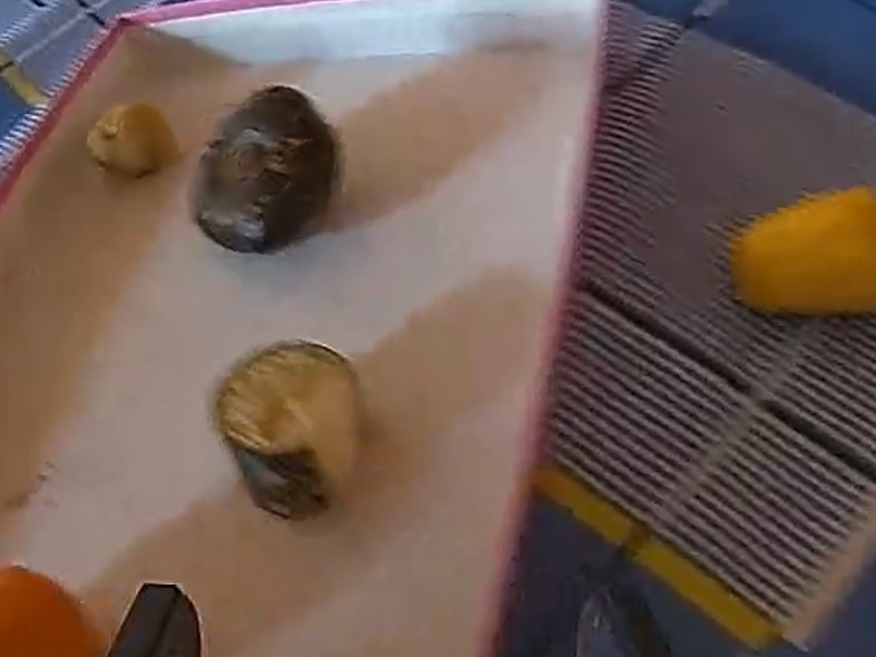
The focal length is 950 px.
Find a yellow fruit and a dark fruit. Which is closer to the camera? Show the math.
Yellow fruit: pixel (832, 253), depth ≈ 20.3 cm
Dark fruit: pixel (266, 176), depth ≈ 25.6 cm
Compare the depths: 20.3 < 25.6
Closer to the camera: yellow fruit
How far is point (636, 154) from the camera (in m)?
0.264
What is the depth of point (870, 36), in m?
0.271
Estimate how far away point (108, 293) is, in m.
0.285
